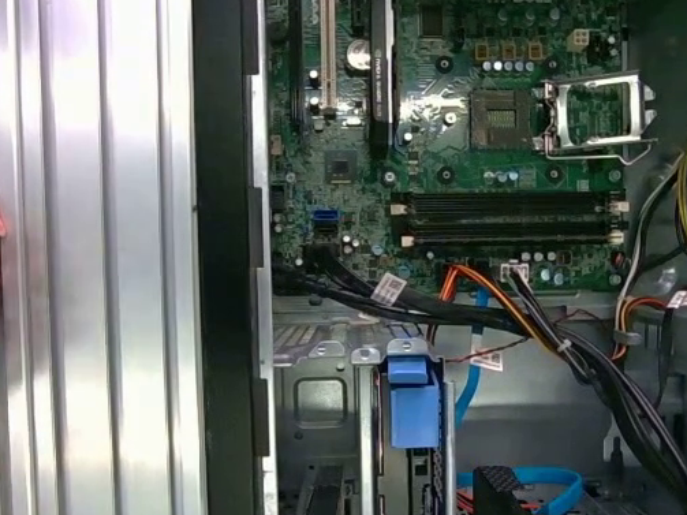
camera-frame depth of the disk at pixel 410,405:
229 mm
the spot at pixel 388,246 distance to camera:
368 mm
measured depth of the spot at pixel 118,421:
390 mm
